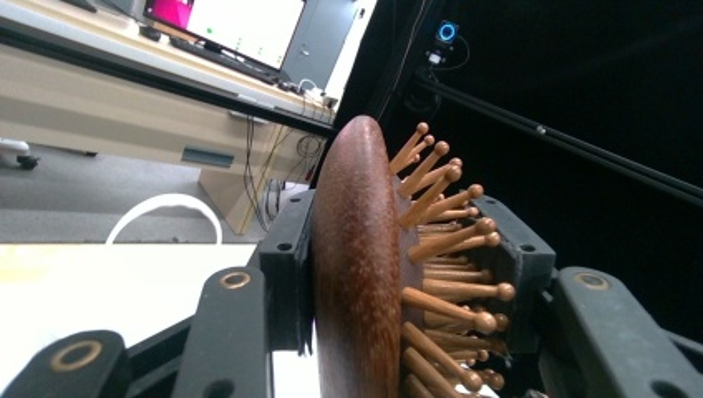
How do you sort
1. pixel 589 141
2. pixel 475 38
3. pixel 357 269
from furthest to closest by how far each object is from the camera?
pixel 475 38 → pixel 589 141 → pixel 357 269

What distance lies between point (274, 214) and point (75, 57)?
114.6cm

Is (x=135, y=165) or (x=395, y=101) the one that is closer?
(x=395, y=101)

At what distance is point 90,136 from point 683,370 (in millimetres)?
1503

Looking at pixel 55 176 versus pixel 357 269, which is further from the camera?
pixel 55 176

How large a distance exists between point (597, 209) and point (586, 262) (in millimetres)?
165

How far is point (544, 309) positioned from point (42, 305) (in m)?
0.414

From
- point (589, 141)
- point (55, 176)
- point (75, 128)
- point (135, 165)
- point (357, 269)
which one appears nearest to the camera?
point (357, 269)

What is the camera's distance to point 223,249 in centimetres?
53.2

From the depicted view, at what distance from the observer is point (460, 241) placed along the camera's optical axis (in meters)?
0.089

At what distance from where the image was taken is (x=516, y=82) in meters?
1.259

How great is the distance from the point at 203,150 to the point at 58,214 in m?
0.573

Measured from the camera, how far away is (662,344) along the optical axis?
56mm

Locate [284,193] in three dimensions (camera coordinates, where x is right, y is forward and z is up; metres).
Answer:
(-0.354, 1.919, 0.028)

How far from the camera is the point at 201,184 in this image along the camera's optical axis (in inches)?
80.82

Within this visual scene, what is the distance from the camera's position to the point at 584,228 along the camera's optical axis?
107.9 cm

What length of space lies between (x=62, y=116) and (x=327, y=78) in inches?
179.24

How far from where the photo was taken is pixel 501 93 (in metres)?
1.294

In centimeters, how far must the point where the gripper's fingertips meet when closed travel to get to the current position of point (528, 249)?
4.3

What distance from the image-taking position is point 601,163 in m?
1.027

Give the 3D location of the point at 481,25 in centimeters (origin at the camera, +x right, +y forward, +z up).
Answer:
(50.5, 137.7, 66.7)

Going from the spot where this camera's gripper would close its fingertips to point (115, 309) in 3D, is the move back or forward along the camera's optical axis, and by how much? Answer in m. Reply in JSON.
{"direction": "forward", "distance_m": 0.242}

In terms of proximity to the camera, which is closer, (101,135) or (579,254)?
(579,254)

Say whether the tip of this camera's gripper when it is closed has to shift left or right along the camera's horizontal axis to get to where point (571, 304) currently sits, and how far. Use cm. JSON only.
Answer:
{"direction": "right", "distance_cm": 3.0}

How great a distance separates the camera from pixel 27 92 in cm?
104.8

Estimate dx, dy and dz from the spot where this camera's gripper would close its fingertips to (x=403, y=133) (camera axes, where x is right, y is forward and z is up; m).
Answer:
(0.219, 1.445, 0.288)

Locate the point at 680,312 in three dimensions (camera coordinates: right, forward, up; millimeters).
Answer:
(854, 924, -296)
